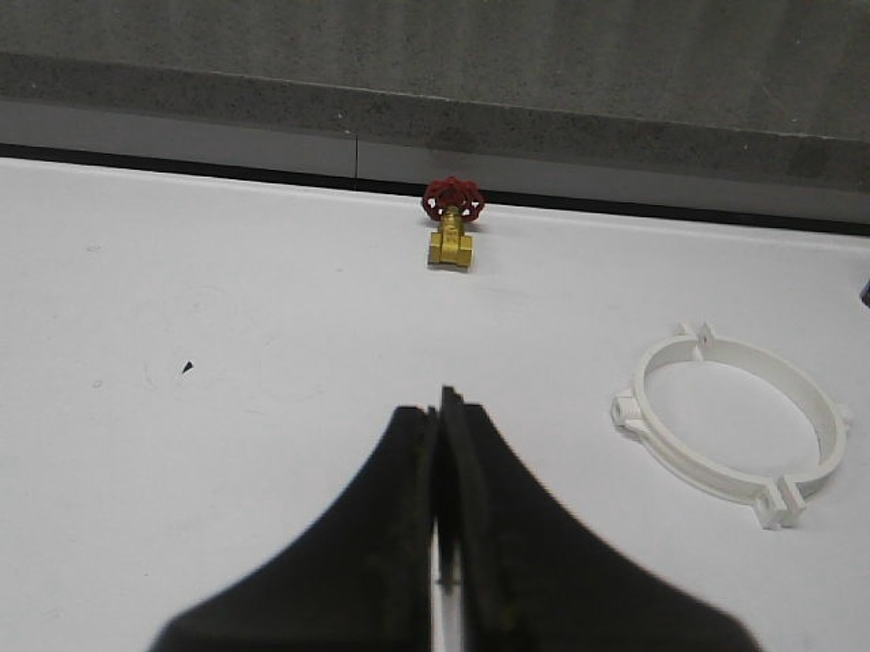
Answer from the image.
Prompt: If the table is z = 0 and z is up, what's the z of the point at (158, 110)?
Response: 58 millimetres

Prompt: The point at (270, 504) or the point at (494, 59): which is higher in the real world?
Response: the point at (494, 59)

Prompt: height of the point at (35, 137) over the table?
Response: 19 millimetres

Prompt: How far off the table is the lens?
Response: 322 millimetres

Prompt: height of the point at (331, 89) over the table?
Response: 94 millimetres

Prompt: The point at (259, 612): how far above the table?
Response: 261 millimetres

